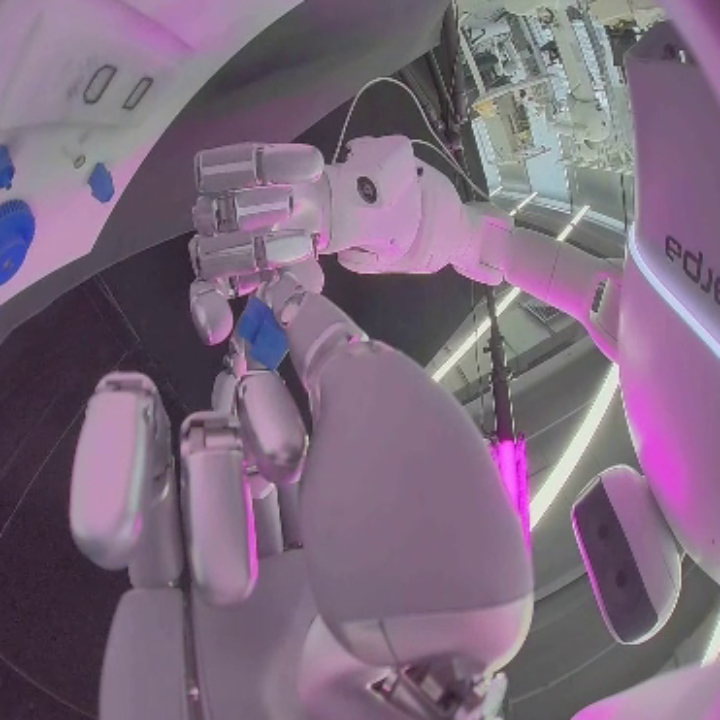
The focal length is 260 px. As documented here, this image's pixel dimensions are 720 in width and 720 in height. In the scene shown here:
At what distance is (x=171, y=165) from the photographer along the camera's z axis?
0.236 meters

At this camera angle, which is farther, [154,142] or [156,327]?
[156,327]

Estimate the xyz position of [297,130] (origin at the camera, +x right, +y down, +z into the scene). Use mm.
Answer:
(-122, -406, 487)

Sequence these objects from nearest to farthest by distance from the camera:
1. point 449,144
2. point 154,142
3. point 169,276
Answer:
1. point 154,142
2. point 449,144
3. point 169,276

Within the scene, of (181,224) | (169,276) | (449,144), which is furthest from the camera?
(169,276)

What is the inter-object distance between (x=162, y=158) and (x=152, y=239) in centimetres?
24.4

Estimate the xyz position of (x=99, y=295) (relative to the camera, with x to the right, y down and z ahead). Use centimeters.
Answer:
(-80.9, -19.1, 56.0)

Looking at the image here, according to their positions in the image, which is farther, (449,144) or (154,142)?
(449,144)

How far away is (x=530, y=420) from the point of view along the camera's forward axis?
2.728 meters

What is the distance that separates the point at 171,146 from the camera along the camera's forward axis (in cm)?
20.2

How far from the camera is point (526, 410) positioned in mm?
2796

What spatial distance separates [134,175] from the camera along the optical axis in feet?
0.605

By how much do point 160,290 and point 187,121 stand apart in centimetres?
69.9

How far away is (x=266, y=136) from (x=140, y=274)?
59.7 cm

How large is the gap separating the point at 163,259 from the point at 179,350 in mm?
258

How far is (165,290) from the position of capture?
704mm

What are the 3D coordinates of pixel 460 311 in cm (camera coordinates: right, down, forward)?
(59.6, -23.3, 149.3)

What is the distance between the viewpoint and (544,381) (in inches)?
110.87

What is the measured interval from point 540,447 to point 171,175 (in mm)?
3392

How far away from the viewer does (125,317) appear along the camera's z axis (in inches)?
25.08

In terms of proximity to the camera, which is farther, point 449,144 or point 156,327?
point 156,327

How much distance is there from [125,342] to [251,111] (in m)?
0.730

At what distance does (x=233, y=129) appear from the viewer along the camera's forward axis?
282 mm
